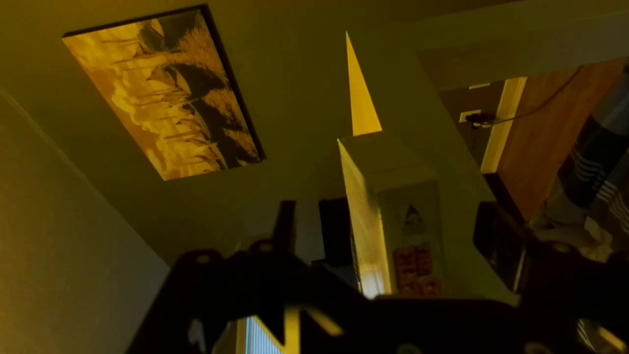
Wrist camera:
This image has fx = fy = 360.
If I'm looking through this camera, how far away is the spot at pixel (16, 298)? (Unit: m) -> 1.68 m
Please tell me the depth of the spot at pixel (24, 111) as seen from the camera. (Unit: m) -> 1.83 m
Estimate how far from the lens the spot at pixel (325, 320) is. (Unit: m) -> 0.08 m
the spot at pixel (220, 68) vs the spot at pixel (276, 183), which is further away -> the spot at pixel (276, 183)
Which has the lower depth value, the spot at pixel (193, 89) or the spot at pixel (403, 228)? -> the spot at pixel (403, 228)
distance from the spot at pixel (403, 228) to the spot at pixel (193, 89)? (Unit: m) -> 1.85 m
